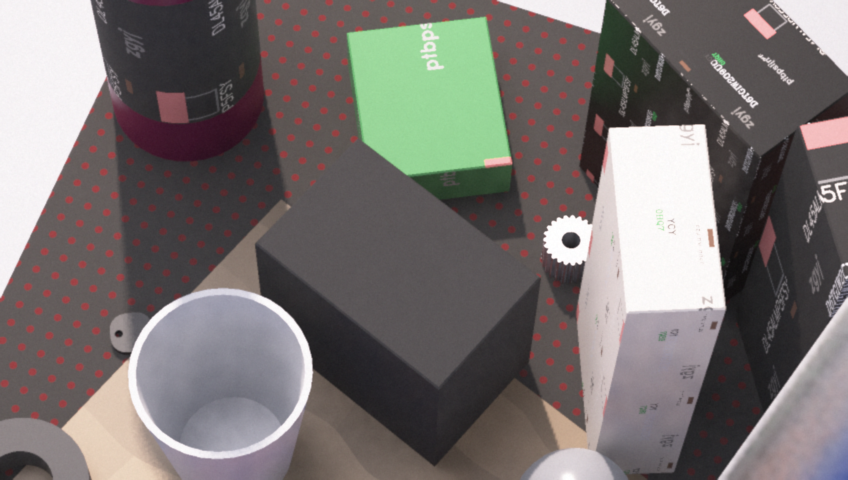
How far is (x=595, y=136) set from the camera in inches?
45.48

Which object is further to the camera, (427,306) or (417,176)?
(417,176)

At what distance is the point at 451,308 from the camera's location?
1056mm

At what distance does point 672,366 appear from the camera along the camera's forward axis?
1009 mm

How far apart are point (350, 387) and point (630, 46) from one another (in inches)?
8.26

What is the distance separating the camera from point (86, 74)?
2.060m

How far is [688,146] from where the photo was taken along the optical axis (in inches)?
38.85

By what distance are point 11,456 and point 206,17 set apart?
223 millimetres

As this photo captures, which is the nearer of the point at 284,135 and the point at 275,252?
the point at 275,252

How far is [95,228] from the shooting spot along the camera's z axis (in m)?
1.179

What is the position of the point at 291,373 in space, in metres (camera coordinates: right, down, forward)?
(-0.059, 0.060, 1.081)

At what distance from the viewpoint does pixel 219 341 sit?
3.587ft

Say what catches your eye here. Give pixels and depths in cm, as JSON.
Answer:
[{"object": "box", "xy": [649, 295], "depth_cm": 95.8}, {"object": "cup", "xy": [222, 385], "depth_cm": 112.7}]

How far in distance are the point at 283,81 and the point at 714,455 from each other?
28.7 cm

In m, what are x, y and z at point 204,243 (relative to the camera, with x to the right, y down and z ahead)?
(-0.107, 0.002, 1.176)

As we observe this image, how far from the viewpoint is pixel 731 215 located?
1.077 meters

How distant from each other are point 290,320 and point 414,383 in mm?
61
